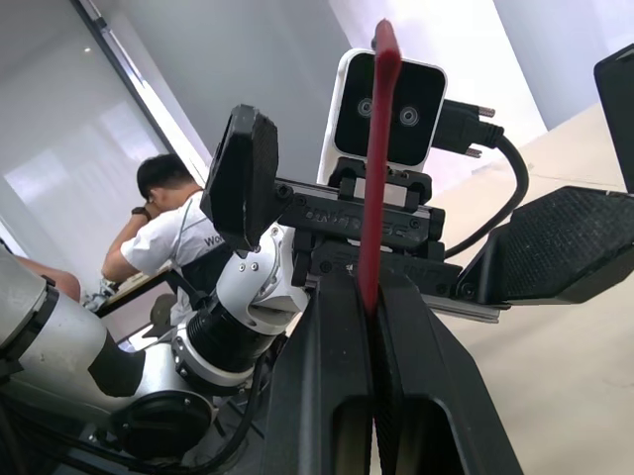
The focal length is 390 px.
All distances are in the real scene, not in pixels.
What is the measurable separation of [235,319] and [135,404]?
3.60 inches

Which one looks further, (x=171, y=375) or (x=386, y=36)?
(x=171, y=375)

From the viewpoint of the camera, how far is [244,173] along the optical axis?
0.118 meters

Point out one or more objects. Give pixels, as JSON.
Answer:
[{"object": "seated person", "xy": [169, 219]}]

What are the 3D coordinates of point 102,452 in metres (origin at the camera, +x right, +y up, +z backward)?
(-0.138, -0.141, -0.246)

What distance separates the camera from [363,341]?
2.50 inches

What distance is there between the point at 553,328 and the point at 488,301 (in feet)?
0.592

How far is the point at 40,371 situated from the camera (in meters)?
0.221

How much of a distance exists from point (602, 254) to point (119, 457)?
0.292 metres

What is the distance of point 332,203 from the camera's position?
14.8 cm

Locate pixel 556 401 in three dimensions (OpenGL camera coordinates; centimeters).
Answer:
(13.6, -9.6, -21.9)

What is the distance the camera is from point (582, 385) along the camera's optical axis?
0.219m

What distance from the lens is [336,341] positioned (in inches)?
2.47

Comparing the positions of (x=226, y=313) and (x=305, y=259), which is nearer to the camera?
(x=305, y=259)

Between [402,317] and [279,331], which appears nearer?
[402,317]

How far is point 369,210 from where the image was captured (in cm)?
7.2

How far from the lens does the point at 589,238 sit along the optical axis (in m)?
0.091

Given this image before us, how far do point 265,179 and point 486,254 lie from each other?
0.078 meters
